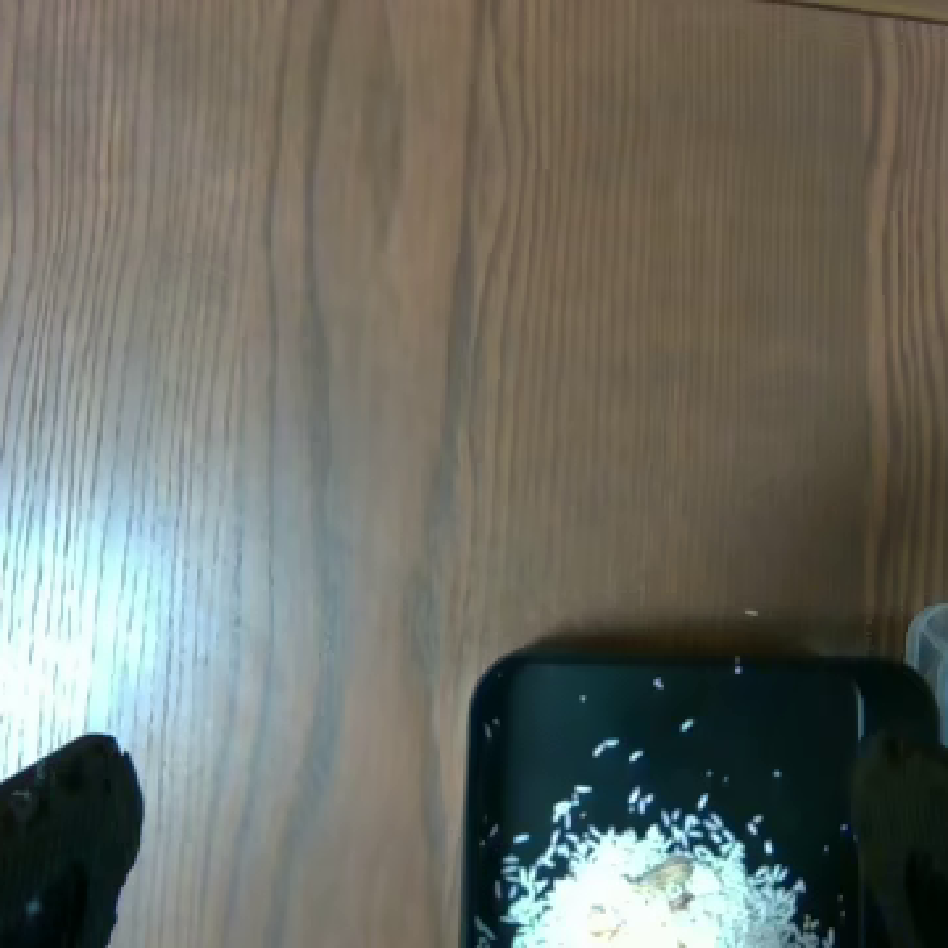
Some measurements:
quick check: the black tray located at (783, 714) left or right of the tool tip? I'm going with right.
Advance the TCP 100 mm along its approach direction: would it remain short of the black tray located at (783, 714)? yes
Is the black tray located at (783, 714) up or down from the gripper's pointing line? You'd move down.
